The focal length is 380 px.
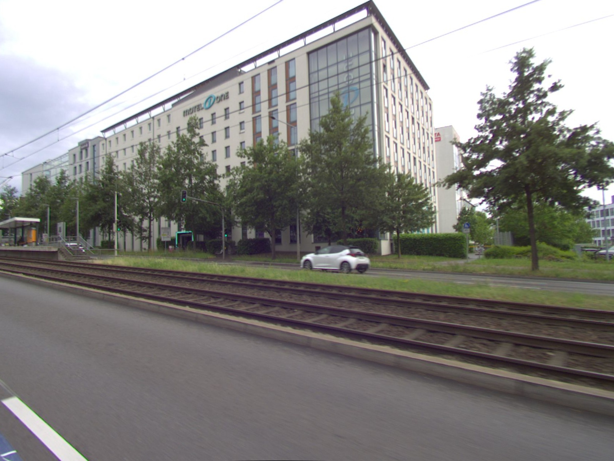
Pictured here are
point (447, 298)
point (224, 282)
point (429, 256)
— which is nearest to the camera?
point (447, 298)

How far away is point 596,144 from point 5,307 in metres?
26.1

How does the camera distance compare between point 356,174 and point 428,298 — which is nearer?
point 428,298

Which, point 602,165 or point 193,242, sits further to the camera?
point 193,242

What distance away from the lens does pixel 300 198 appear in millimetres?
28859

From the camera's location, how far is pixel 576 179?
64.2 feet

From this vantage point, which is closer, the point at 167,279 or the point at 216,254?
the point at 167,279

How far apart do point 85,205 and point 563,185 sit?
55.8 metres

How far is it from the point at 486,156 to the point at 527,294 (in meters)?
14.3

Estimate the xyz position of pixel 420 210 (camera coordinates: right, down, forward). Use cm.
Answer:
(940, -164, 3270)

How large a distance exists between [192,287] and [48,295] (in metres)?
4.32

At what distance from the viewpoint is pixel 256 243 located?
44.6m

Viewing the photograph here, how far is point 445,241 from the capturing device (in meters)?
38.2

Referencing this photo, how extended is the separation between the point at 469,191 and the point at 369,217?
12.6 m

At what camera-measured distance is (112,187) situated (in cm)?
4720

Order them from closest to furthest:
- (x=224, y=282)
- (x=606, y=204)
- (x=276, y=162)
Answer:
(x=224, y=282) < (x=606, y=204) < (x=276, y=162)

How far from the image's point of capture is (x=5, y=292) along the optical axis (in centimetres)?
1029

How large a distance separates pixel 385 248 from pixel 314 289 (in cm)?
2812

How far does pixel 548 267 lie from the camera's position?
25.0 meters

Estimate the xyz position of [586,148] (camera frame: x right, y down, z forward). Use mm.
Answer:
(14180, -4048, 20474)

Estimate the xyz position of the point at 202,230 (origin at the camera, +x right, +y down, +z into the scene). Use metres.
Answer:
(-13.26, 0.02, 47.58)

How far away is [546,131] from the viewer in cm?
1852

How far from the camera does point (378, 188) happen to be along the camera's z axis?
29.3m
